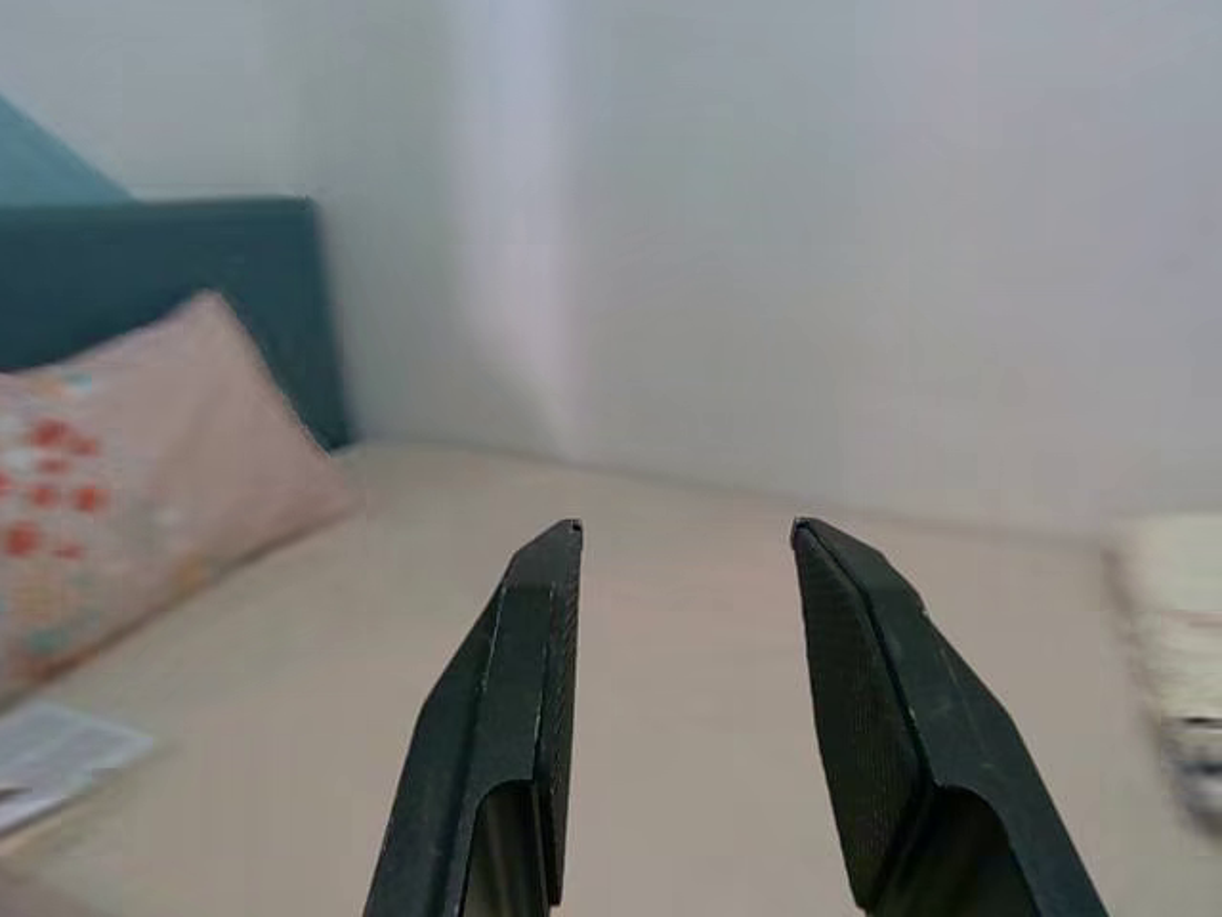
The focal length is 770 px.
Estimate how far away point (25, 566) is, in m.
0.810
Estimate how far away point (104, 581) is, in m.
0.865
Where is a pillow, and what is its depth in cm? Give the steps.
Pixel: (159, 463)
Opposite edges: (50, 367), (176, 596)
Size in the image = sqrt((176 - 50)**2 + (596 - 367)**2) = 261 px
Actual size ~ 30.7 cm
Depth = focal length * actual size / size in the image = 770 * 30.7 / 261 = 90.6 cm
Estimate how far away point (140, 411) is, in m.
0.929
